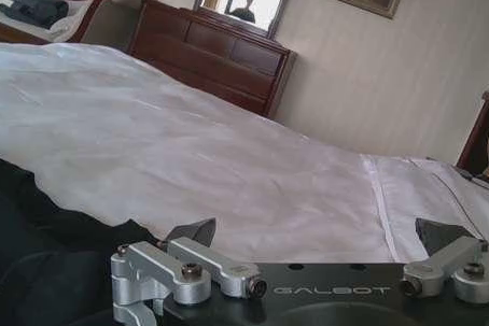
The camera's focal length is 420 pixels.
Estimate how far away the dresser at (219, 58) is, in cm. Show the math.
Physical size ≈ 116.6 cm
Edges: (137, 26), (283, 84)
Size in the image = √((283 − 137)² + (84 − 26)²) = 157 px
Depth = focal length × physical size ÷ size in the image = 420 × 116.6 ÷ 157 = 311.9 cm
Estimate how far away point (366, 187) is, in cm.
110.0
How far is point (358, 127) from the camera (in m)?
3.530
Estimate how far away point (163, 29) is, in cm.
308.6
